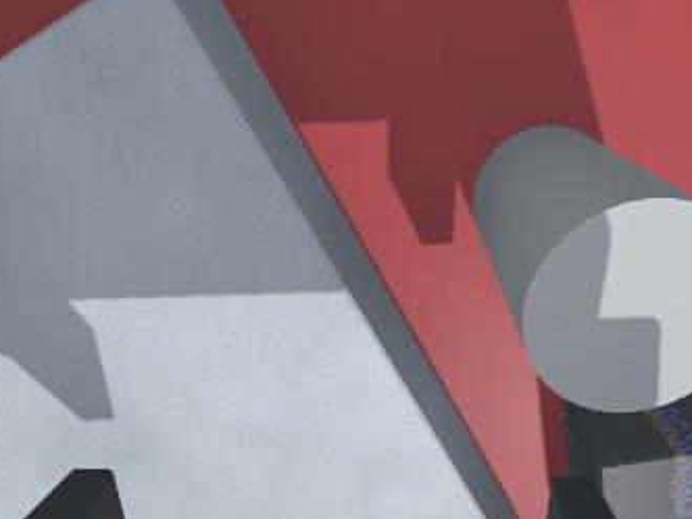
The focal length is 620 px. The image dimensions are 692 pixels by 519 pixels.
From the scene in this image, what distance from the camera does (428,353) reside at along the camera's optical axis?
16.8 centimetres

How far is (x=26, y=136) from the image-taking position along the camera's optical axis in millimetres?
120

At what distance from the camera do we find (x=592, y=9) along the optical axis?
13.8 cm

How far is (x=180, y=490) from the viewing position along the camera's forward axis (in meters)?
0.146

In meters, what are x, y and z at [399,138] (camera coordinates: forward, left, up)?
(0.150, -0.013, 0.028)

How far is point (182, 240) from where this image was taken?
4.90 inches

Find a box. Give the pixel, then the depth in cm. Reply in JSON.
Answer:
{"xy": [138, 344], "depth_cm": 13.3}

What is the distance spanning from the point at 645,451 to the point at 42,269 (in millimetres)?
137

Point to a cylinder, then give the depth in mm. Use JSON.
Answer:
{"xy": [611, 272], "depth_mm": 86}

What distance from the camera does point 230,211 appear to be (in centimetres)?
12.2

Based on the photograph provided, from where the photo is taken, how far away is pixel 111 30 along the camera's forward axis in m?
0.113

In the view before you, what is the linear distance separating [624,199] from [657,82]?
0.073 meters

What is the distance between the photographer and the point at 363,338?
0.422 feet

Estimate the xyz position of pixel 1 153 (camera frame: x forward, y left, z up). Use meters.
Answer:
(0.122, 0.062, 0.018)
